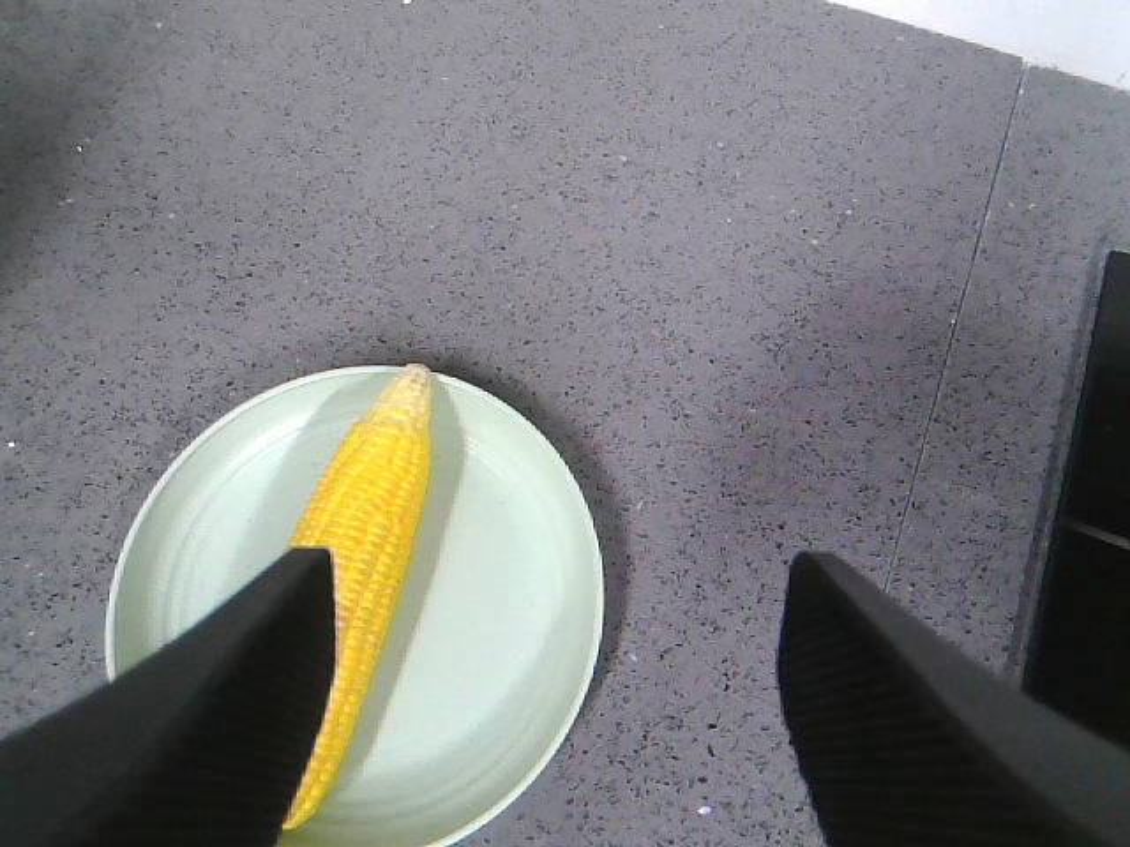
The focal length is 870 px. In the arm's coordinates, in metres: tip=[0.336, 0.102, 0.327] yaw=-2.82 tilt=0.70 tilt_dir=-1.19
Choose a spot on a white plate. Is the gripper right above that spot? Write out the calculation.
White plate: at (488, 657)
Spot straight below the gripper: (575, 666)
Error right in the picture ≈ -0.036 m
Error up in the picture ≈ 0.003 m
Picture right, in the arm's axes = (cos(yaw), sin(yaw)) = (cos(-2.82), sin(-2.82)) = (-0.949, -0.316)
Picture up, in the arm's axes = (-sin(yaw), cos(yaw)) = (0.316, -0.949)
Move = error right * picture right + error up * picture up = -0.036 * (-0.949, -0.316) + 0.003 * (0.316, -0.949) = (0.035, 0.009) m
New position = tip + move = (0.336, 0.102) + (0.035, 0.009) = (0.371, 0.111) m
Distance to move = sqrt(0.035^2 + 0.009^2) = 0.036 m
Lined up (within 0.02 m)? 0.036 >= 0.02, so no
